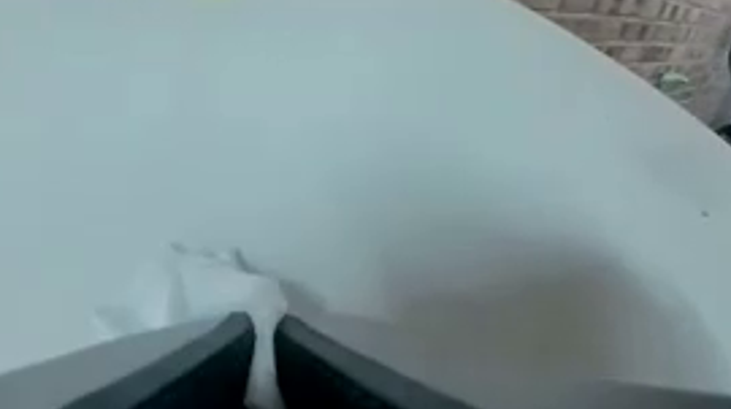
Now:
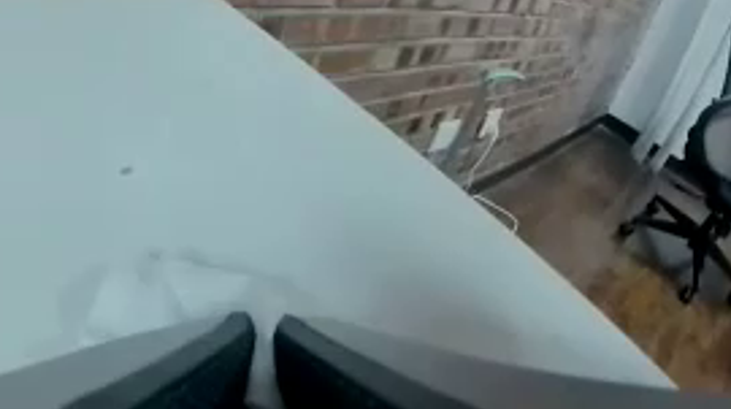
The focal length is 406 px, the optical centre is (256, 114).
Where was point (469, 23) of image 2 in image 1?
[640, 28]
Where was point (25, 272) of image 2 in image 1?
[617, 158]
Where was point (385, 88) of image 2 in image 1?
hidden
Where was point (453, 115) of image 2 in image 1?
hidden
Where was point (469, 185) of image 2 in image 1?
hidden
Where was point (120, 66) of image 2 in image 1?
[532, 52]
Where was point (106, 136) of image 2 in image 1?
[577, 96]
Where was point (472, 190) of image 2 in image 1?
hidden
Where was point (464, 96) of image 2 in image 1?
hidden
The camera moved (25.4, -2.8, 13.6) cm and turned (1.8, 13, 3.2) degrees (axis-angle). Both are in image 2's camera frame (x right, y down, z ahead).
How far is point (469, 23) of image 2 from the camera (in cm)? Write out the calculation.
Same point in image 1: (640, 28)
Lens distortion: too large to triangulate
Depth ~ 80.8 cm
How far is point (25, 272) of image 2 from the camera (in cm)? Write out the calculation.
Same point in image 1: (617, 158)
Lens distortion: too large to triangulate
Depth ~ 11.9 cm
